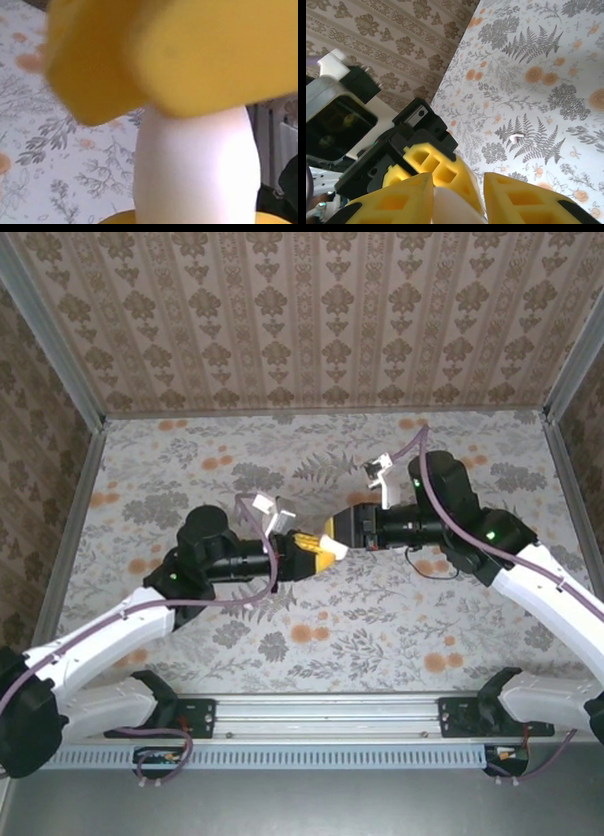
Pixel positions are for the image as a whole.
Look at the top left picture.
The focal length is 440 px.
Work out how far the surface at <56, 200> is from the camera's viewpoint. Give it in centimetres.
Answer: roughly 43.6 cm
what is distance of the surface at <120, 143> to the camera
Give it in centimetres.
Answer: roughly 53.3 cm
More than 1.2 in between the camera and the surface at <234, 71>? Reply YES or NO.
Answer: YES
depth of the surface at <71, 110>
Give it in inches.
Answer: roughly 3.7 in
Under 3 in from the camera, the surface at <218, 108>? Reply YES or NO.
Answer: YES
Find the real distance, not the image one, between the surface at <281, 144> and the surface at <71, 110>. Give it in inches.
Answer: roughly 24.8 in
